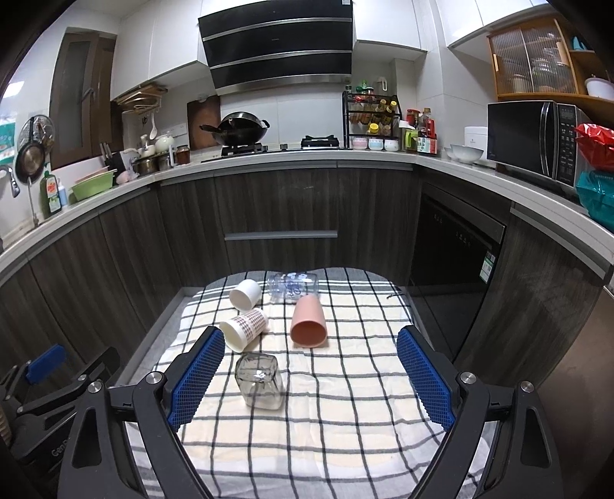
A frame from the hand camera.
> What is the real-world size of the pink cup at <307, 328> at its longest in cm?
Approx. 11.3 cm.
> Would a 2.7 cm slot accommodate the pink cup at <307, 328> widthwise? (Y/N)
N.
> Check which of the white cup at <246, 293> and the dishwasher is farther from the camera.
The dishwasher.
> So how far is the white cup at <246, 293> from the dishwasher at <457, 248> in cm?
Approx. 69.6 cm.
